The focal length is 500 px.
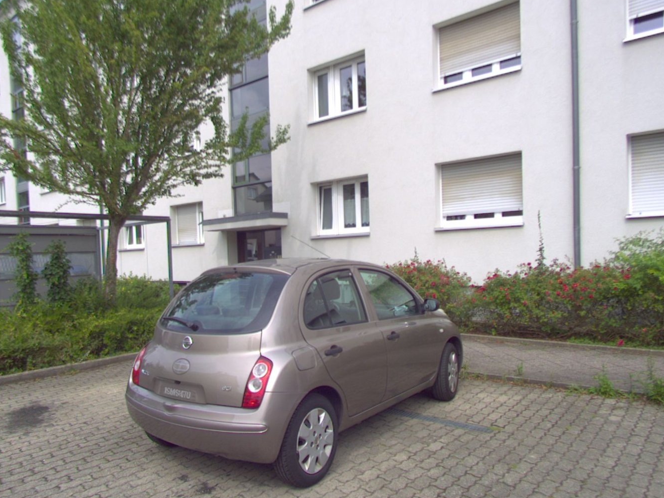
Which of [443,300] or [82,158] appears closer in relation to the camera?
[443,300]

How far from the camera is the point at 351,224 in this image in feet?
40.5

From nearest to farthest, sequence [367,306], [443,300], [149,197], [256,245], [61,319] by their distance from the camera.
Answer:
1. [367,306]
2. [443,300]
3. [61,319]
4. [149,197]
5. [256,245]

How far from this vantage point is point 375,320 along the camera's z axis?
4.07 m

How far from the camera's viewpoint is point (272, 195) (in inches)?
637

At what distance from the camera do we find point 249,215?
12.9 m

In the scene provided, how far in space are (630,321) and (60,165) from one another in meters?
8.67

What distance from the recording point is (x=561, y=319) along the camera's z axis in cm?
813

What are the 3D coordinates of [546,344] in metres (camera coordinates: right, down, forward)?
(3.15, 1.37, 7.54)

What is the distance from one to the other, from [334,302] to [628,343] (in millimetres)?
5601

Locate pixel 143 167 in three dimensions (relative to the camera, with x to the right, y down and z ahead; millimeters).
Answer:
(-3412, -1430, 8841)

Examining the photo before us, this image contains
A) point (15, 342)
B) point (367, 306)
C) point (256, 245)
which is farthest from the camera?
point (256, 245)

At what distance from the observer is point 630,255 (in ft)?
23.6

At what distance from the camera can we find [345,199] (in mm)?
12477

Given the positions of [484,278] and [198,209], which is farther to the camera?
[198,209]

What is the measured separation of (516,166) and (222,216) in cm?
834

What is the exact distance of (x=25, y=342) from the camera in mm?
6658

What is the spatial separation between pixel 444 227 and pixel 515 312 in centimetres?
312

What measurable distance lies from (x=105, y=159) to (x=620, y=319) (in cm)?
769

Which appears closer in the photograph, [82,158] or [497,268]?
[82,158]

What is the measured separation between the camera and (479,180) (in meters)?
10.3

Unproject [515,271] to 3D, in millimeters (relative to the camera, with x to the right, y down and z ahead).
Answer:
(3428, 424, 9586)

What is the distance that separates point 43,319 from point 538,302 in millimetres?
7527
